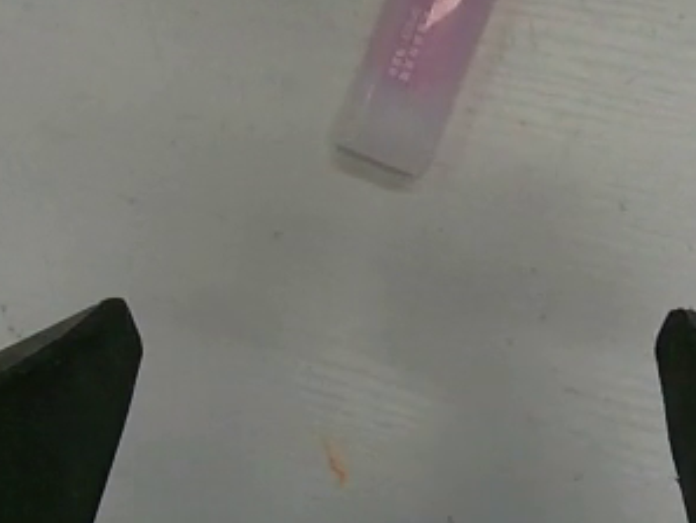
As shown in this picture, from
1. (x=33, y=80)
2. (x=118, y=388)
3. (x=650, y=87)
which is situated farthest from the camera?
(x=33, y=80)

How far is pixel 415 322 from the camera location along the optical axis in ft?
0.767

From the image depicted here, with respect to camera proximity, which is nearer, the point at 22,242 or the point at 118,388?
the point at 118,388

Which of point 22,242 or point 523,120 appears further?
point 22,242

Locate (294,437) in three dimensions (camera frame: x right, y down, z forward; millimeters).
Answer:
(-14, 45, 243)

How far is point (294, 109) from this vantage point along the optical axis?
231 millimetres

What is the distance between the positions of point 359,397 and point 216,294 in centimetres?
4.5

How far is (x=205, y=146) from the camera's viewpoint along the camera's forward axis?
0.236 meters

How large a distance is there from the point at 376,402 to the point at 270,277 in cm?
4.2

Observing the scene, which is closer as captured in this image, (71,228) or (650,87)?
(650,87)

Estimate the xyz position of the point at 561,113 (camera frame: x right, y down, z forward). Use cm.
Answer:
(5.2, -3.6, 22.1)

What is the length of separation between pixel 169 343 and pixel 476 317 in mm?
80

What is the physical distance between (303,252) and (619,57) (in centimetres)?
9.2

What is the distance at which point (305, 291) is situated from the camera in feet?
0.778

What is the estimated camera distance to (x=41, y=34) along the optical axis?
0.239 metres

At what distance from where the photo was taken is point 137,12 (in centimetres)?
23.5

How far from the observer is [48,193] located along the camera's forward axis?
9.63 inches

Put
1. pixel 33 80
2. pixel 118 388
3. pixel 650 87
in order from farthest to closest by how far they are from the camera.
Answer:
pixel 33 80 → pixel 650 87 → pixel 118 388

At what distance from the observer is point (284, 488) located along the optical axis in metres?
0.245

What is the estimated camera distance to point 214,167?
0.777 ft

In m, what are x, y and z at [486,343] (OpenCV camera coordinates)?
(0.035, 0.021, 0.232)

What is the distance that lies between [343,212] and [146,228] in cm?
5.1

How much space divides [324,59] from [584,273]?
84mm
